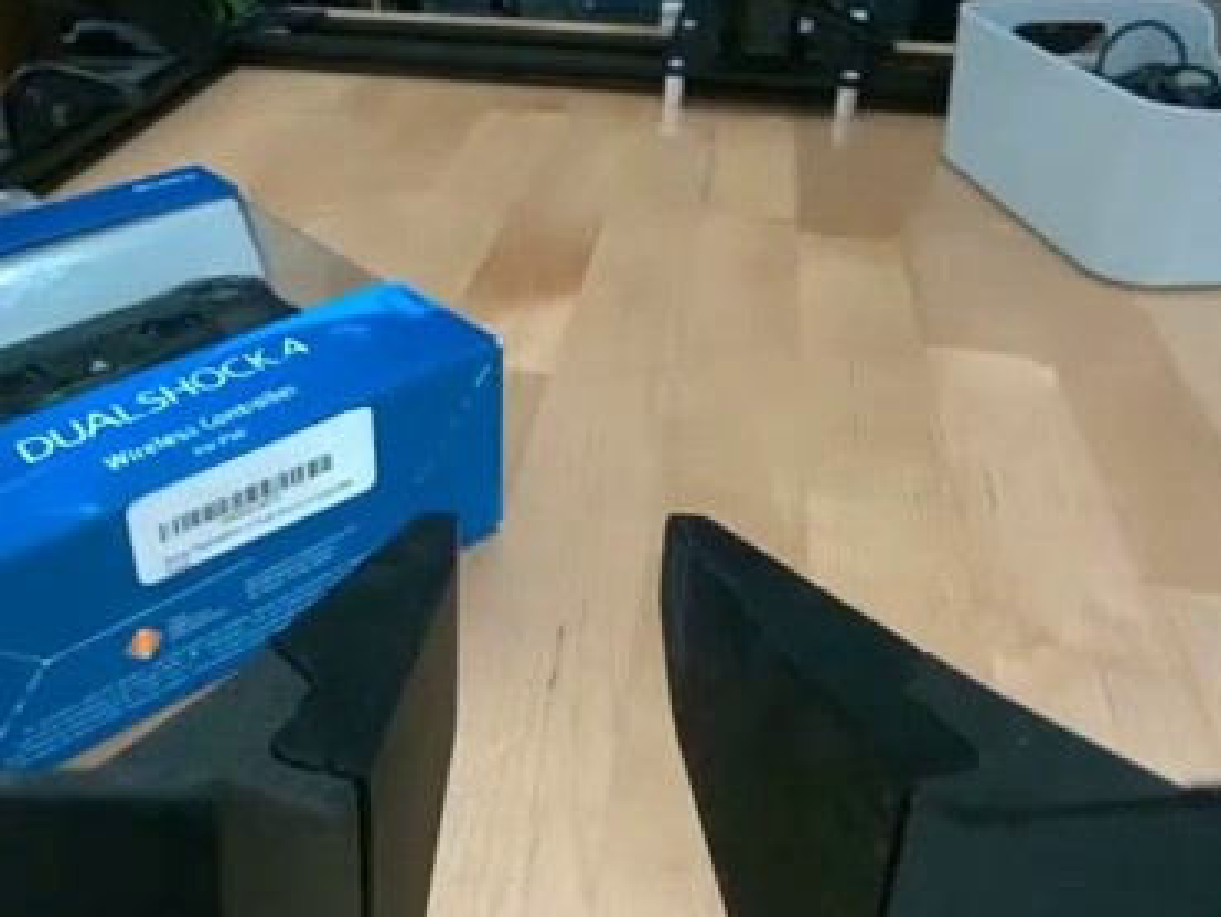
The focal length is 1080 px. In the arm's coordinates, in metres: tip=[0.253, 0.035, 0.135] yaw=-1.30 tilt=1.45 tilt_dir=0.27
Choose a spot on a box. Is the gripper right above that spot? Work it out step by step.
Box: at (77, 537)
Spot straight below the gripper: below the image
Gap right in the image ≈ -0.093 m
Gap up in the image ≈ 0.106 m
Image right, in the arm's axes = (cos(yaw), sin(yaw)) = (cos(-1.30), sin(-1.30)) = (0.267, -0.964)
Image up, in the arm's axes = (-sin(yaw), cos(yaw)) = (0.964, 0.267)
Move = gap right × image right + gap up × image up = -0.093 × (0.267, -0.964) + 0.106 × (0.964, 0.267) = (0.077, 0.118) m
New position = tip + move = (0.253, 0.035) + (0.077, 0.118) = (0.330, 0.153) m
Length of the move = √(0.077² + 0.118²) = 0.141 m
Lined up (within 0.02 m)? 0.141 ≥ 0.02, so no
